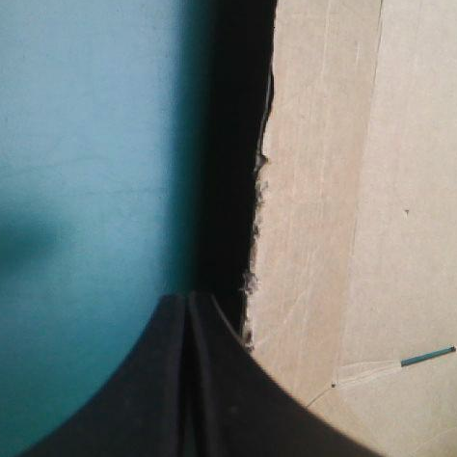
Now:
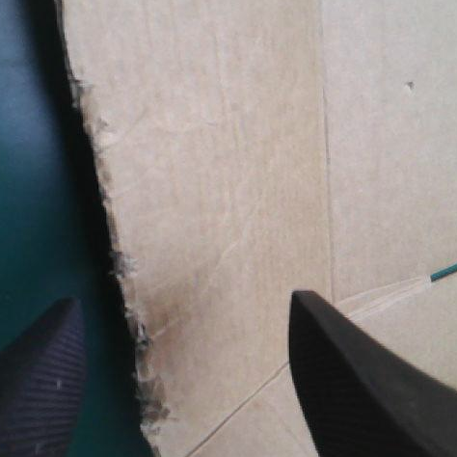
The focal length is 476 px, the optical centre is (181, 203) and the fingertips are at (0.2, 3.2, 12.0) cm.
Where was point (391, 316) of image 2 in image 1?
[373, 388]
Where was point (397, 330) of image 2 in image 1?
[375, 401]
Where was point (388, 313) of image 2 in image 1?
[371, 385]
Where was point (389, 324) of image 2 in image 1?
[370, 394]
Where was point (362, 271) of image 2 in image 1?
[359, 345]
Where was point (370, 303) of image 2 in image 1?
[361, 373]
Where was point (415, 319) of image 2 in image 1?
[387, 395]
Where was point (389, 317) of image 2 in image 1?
[371, 389]
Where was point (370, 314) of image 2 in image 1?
[360, 383]
